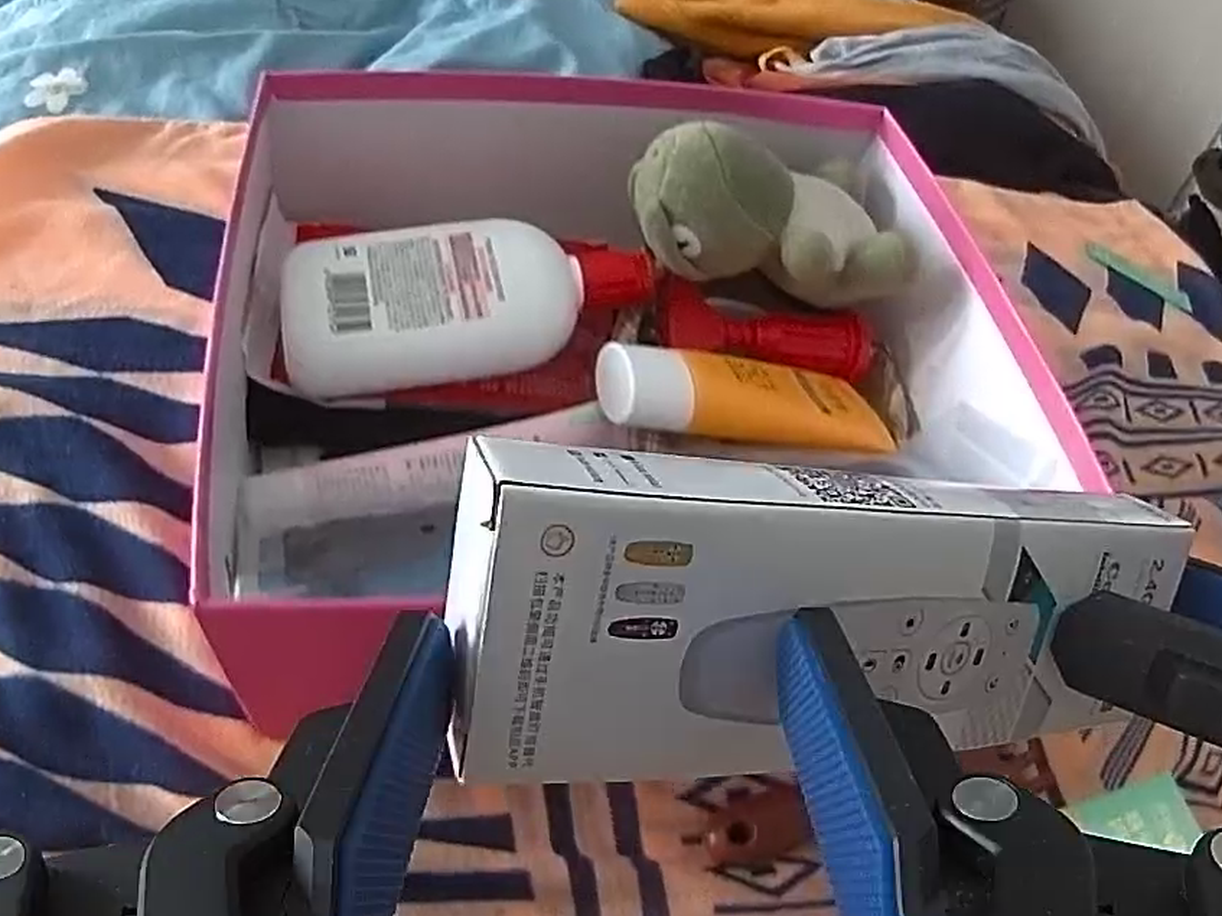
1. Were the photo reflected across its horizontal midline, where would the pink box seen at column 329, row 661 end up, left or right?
left
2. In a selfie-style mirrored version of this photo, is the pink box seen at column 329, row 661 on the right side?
yes
